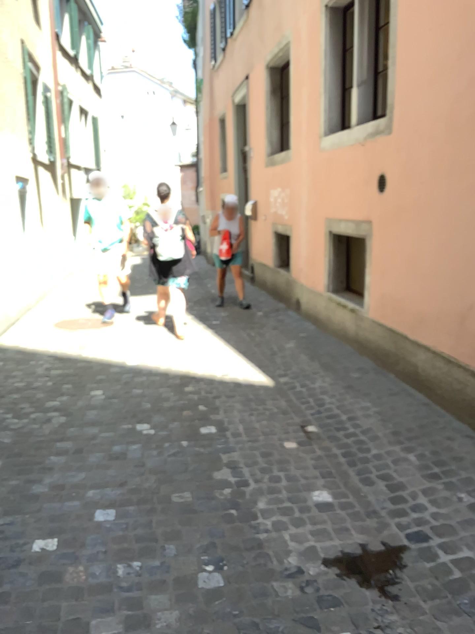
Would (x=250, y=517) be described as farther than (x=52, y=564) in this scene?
Yes

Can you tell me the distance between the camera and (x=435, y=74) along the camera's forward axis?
11.1 ft

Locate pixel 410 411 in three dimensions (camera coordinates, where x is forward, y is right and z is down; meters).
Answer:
(3.49, 1.13, 0.63)

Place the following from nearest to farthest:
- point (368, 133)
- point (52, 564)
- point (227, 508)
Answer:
point (52, 564), point (227, 508), point (368, 133)

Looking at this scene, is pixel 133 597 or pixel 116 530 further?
pixel 116 530

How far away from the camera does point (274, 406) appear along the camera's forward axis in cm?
379

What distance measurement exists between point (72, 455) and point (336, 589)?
1.64 metres

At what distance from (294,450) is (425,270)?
5.00ft

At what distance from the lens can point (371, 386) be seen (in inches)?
157

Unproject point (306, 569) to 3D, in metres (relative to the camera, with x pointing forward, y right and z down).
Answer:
(2.11, 0.27, 1.00)

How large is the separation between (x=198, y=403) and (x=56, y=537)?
5.53 ft

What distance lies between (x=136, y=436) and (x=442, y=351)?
201 centimetres

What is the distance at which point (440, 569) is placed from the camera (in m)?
2.09

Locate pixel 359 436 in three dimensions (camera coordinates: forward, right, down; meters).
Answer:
(3.25, 0.73, 0.74)

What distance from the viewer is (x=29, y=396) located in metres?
3.85

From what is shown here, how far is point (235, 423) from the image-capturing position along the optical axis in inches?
138

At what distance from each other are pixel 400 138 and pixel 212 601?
3258 millimetres

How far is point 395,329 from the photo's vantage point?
4.13 m

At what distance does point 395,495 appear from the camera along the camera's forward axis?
102 inches

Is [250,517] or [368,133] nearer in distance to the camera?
[250,517]

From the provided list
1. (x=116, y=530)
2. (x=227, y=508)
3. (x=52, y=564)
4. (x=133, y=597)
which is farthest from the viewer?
(x=227, y=508)

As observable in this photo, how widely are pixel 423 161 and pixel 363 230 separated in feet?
3.60

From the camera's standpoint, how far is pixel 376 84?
4.34 metres
